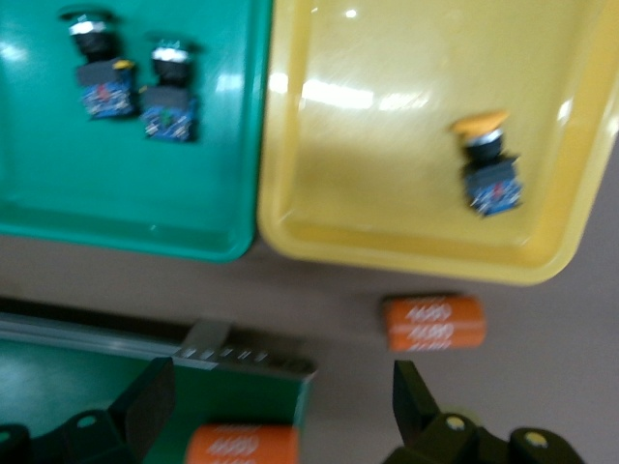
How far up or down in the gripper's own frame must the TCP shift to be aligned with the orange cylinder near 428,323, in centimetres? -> 3.6 cm down.
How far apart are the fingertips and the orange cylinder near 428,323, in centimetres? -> 19.4 cm.
